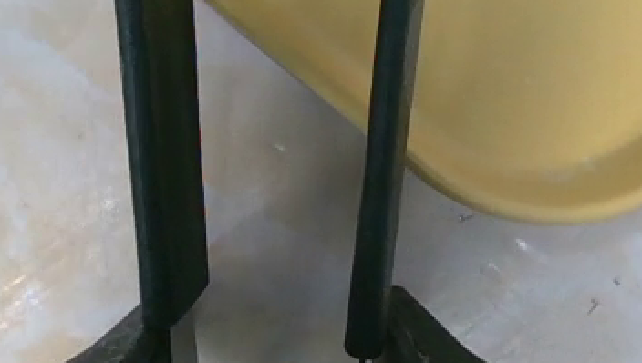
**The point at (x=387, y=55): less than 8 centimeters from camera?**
no

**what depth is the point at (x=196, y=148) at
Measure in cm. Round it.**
about 13 centimeters

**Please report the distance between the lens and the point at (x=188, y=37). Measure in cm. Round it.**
about 12 centimeters

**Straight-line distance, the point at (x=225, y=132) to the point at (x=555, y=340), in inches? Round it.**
about 3 inches

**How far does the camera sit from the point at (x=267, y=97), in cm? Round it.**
about 15 centimeters

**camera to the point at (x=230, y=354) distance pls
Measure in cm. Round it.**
about 15 centimeters

